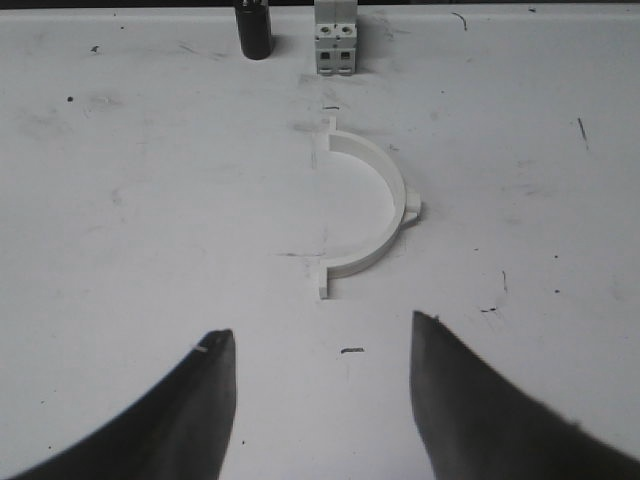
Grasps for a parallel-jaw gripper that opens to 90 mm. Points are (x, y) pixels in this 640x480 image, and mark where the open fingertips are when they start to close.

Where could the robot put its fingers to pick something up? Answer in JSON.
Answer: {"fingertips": [[379, 202], [432, 205]]}

